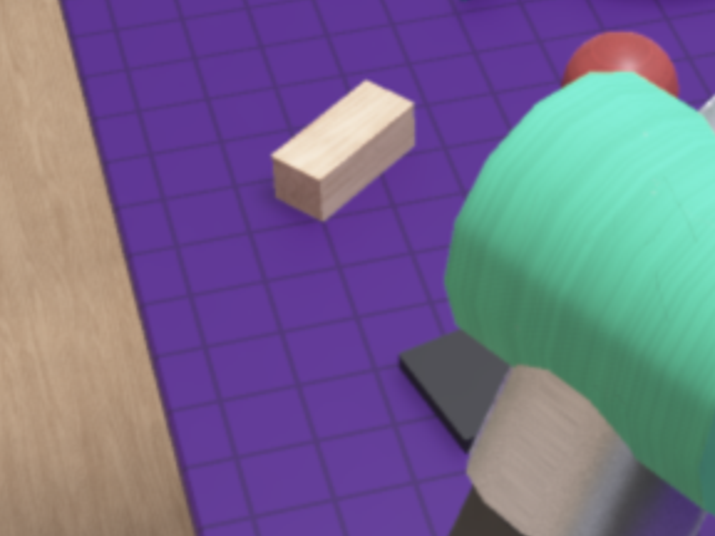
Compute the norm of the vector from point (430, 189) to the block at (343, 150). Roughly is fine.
about 5 centimeters
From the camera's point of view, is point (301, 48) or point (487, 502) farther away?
point (301, 48)
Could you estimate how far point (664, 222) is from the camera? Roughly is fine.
about 57 centimeters
